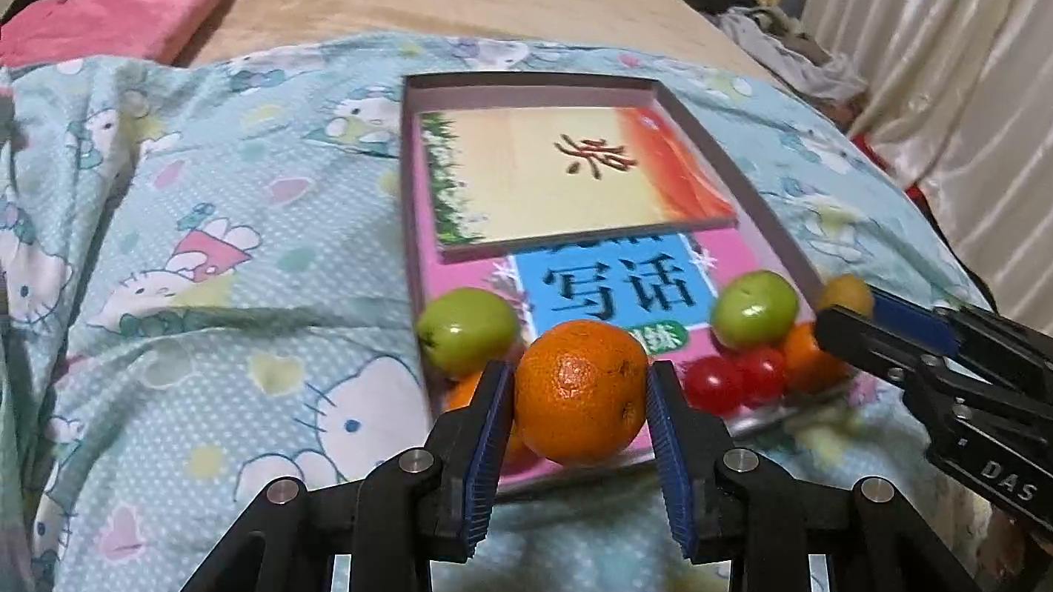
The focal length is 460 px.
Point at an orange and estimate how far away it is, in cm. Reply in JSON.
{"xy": [582, 376], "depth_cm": 11.0}
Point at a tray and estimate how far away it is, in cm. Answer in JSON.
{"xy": [702, 259], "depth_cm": 28.5}
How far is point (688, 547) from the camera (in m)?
0.068
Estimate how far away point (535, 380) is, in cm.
11.2
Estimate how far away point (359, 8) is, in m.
0.458
